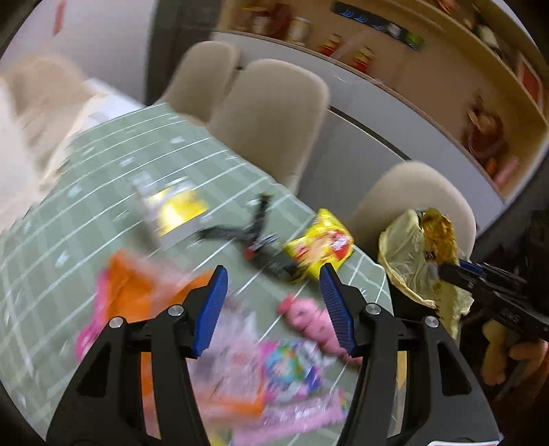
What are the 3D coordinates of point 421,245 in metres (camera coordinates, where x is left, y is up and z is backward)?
(-0.231, -0.042, -0.267)

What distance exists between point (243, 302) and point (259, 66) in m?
0.823

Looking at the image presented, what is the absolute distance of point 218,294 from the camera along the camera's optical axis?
97 mm

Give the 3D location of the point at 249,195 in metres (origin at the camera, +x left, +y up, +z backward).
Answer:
(0.032, 0.033, -0.295)

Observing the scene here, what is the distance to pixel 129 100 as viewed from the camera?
0.398 metres

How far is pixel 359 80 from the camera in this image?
637mm

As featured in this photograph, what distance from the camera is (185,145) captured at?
12.88 inches

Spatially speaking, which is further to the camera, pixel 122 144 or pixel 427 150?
pixel 427 150

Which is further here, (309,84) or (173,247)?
(309,84)

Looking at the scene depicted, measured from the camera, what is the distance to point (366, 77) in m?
0.616

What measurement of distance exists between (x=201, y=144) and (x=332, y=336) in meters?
0.349

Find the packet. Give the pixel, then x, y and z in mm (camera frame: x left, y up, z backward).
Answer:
[439,237], at (-151, -17, -146)

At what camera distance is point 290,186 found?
0.767 meters

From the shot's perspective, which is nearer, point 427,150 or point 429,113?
point 427,150

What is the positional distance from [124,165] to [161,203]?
175 millimetres

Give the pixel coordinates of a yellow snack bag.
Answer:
(321, 245)

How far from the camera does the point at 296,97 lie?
67.3cm

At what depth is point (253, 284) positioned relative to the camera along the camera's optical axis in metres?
0.215

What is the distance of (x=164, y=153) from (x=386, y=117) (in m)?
0.774

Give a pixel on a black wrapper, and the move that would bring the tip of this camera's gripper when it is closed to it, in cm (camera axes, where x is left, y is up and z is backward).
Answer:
(254, 230), offset (2.0, 2.1, -11.1)
